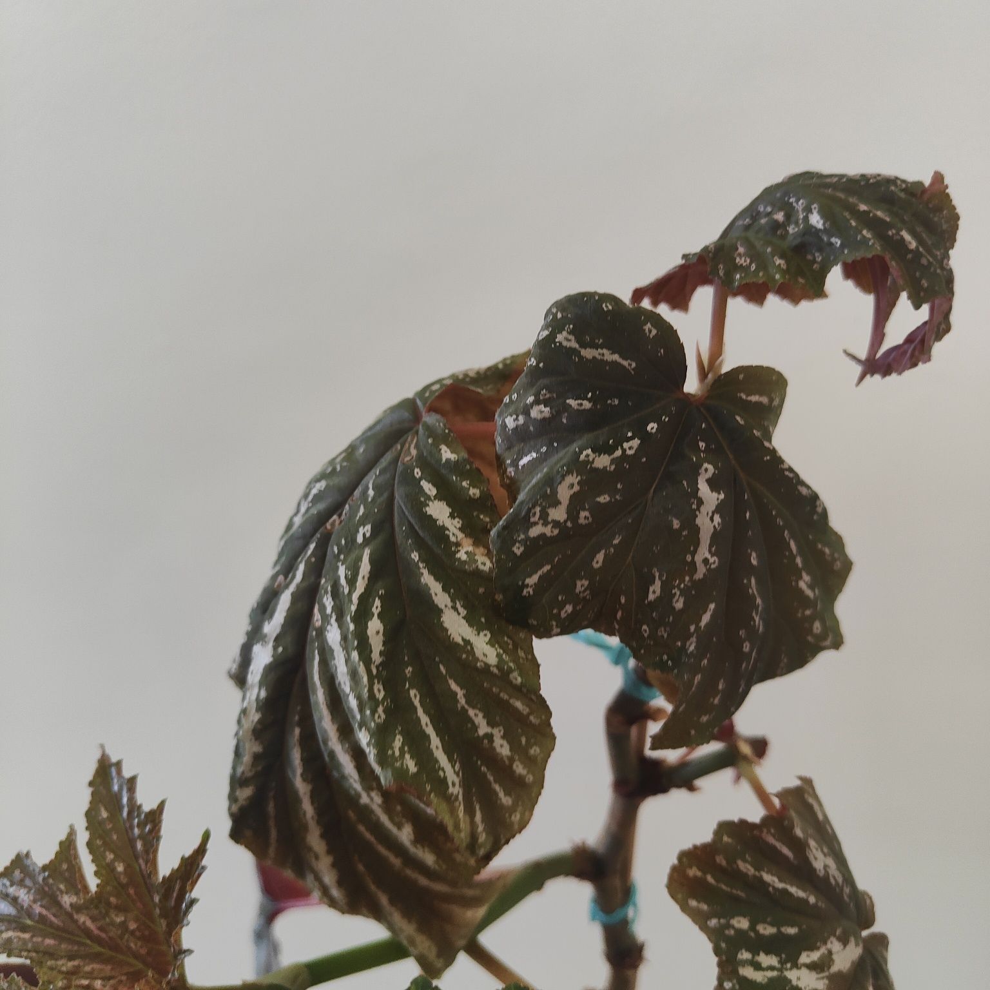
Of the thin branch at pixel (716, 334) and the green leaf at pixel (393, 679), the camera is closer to the green leaf.
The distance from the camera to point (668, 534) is 0.254 m.
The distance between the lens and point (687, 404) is 0.274 m.
